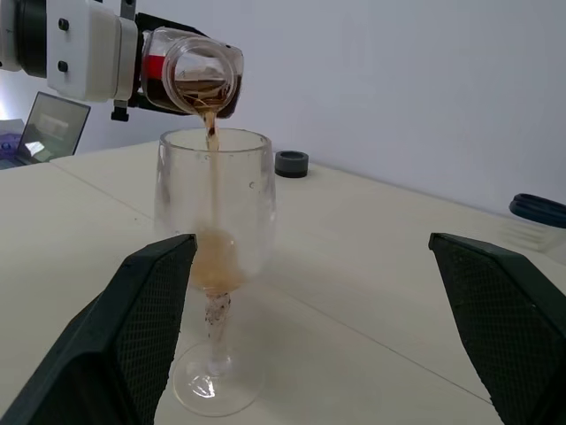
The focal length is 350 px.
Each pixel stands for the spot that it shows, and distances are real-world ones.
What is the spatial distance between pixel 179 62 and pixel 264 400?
0.702 ft

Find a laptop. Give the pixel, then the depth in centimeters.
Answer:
(52, 128), 94.1 centimeters

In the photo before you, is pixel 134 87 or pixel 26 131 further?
pixel 26 131

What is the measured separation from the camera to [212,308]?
0.210 m

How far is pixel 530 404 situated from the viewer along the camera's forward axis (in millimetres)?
64

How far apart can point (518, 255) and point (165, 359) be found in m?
0.081

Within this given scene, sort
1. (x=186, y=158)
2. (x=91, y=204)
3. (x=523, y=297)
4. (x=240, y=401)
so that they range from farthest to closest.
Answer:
(x=91, y=204) → (x=240, y=401) → (x=186, y=158) → (x=523, y=297)

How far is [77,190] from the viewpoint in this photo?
0.536m

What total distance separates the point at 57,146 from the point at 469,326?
1073 millimetres

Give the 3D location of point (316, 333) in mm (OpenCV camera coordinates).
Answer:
(33, 103, 292)

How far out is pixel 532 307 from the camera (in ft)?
0.206

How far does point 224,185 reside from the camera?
0.169 metres

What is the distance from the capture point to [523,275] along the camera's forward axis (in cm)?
6.9

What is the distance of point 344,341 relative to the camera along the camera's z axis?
285 millimetres

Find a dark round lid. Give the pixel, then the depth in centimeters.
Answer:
(292, 163), 65.2 centimeters

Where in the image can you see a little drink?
(216,261)

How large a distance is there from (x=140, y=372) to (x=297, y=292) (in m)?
0.285

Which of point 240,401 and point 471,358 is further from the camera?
point 240,401

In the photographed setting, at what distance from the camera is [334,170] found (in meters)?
0.707

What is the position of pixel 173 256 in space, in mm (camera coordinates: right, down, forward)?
(-25, 11, 84)
